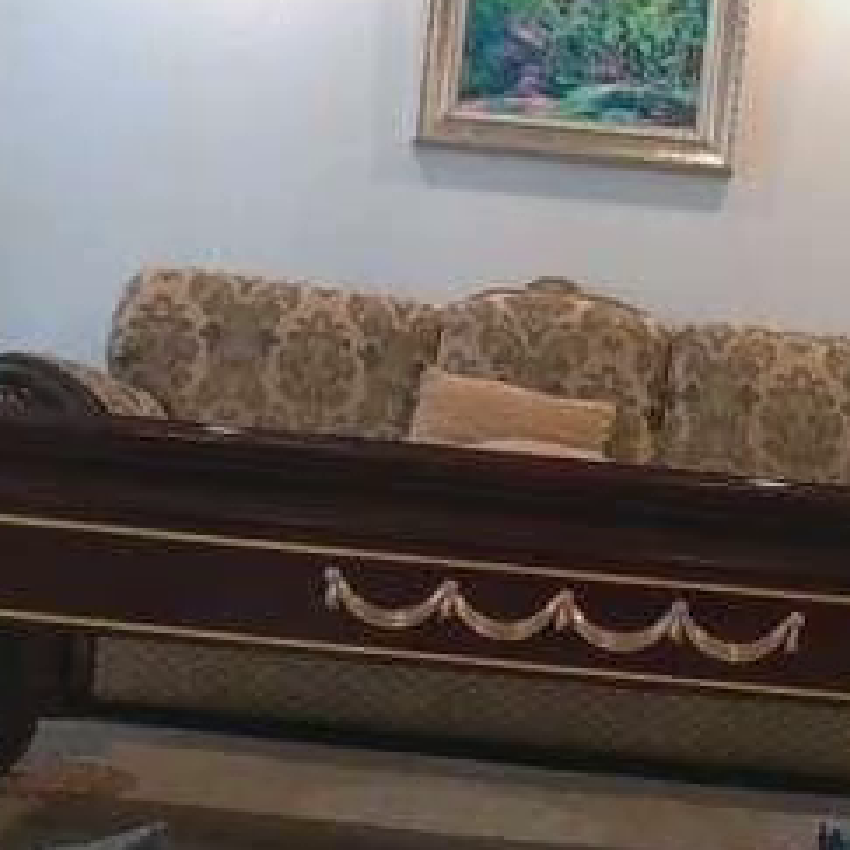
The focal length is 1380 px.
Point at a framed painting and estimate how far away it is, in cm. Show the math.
Position in the image: (592, 19)
Opposite edges: (432, 11), (742, 43)
Apparent size = √((742 − 432)² + (43 − 11)²) = 312 px
True size ≈ 77.5 cm
Depth = focal length × true size / apparent size = 1380 × 77.5 / 312 = 342.8 cm
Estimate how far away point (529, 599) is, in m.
1.307
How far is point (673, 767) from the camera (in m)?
2.530
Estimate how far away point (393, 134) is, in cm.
343.4
